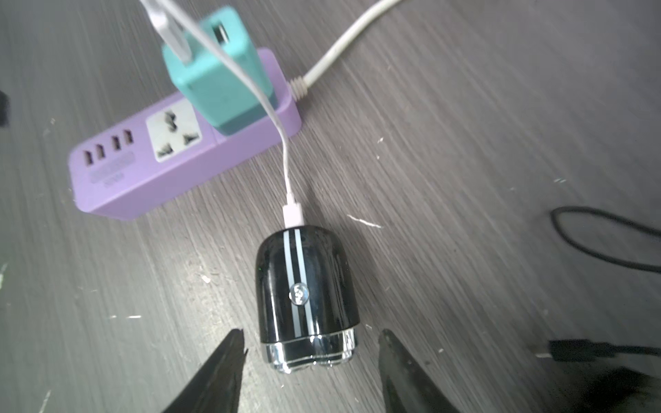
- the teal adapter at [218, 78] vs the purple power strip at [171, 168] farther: The purple power strip
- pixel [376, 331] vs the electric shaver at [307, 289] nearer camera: The electric shaver at [307, 289]
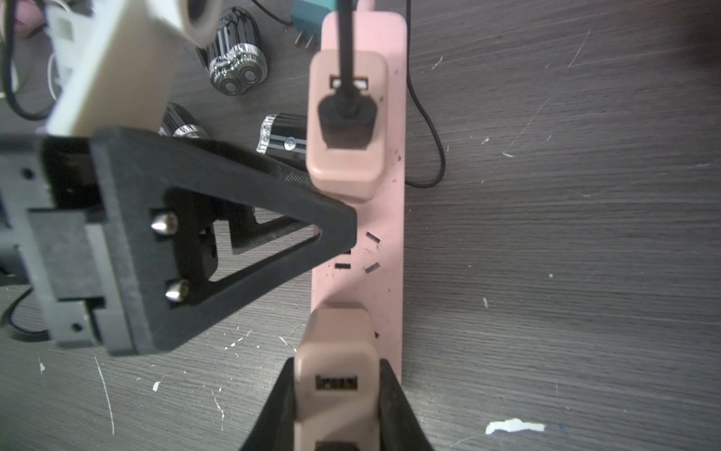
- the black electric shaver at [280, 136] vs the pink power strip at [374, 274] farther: The black electric shaver
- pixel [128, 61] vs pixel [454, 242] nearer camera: Pixel [128, 61]
